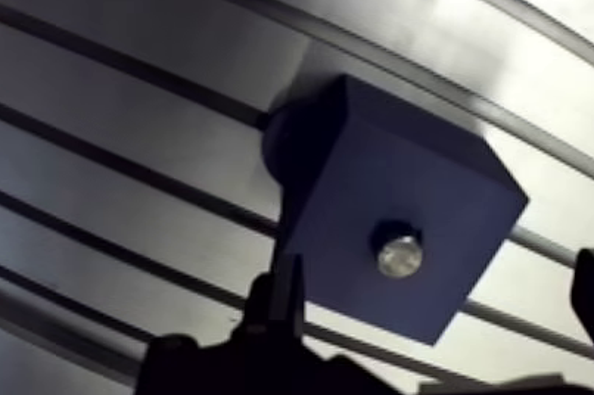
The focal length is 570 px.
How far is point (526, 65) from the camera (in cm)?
24.9
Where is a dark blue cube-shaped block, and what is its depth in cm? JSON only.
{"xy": [378, 165], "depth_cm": 19.5}
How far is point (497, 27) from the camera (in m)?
0.242
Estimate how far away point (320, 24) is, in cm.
24.7
